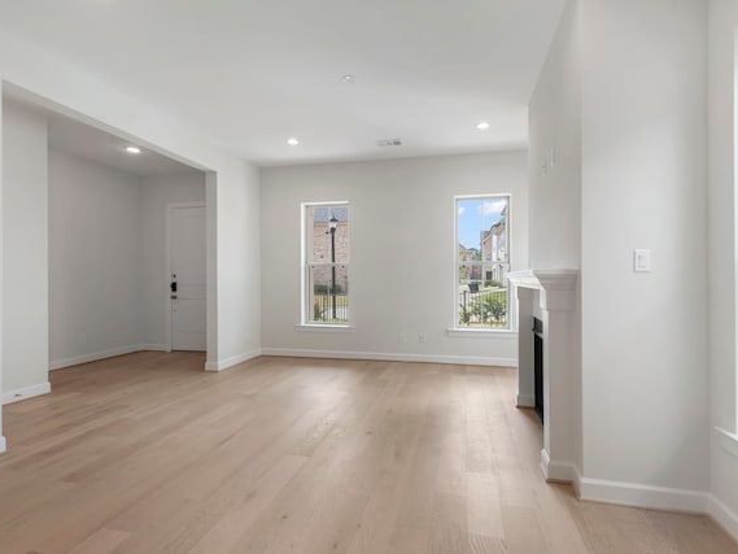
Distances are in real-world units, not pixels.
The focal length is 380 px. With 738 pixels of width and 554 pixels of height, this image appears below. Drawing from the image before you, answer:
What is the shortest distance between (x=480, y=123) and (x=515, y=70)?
107 centimetres

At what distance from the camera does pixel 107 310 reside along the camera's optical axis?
225 inches

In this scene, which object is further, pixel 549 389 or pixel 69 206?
pixel 69 206

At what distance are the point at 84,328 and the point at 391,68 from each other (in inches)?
209

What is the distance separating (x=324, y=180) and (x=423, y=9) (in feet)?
11.2

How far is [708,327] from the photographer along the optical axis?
182 centimetres

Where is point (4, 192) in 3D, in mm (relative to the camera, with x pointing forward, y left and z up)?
(3725, 3479, 805)

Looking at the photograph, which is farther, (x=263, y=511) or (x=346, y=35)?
(x=346, y=35)

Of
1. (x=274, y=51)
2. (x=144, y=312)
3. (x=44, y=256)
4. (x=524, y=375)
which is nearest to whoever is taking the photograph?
(x=274, y=51)

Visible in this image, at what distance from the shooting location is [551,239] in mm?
2692

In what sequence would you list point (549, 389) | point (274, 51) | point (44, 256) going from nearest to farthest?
point (549, 389), point (274, 51), point (44, 256)

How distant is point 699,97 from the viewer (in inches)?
72.4

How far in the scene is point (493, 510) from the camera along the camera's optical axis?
6.16 ft

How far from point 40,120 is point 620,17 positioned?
5092 mm

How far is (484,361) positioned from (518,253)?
1477mm

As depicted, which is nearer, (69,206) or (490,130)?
(490,130)

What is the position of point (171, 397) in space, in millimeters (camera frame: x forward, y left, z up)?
(3749, 1908, -1170)

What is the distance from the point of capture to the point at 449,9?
2.36m

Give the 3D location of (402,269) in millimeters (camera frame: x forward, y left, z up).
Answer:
(5320, -475, 108)

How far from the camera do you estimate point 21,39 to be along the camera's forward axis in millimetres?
2680

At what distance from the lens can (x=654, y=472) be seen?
6.19 feet

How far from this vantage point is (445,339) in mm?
5152

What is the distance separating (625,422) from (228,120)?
4243 mm
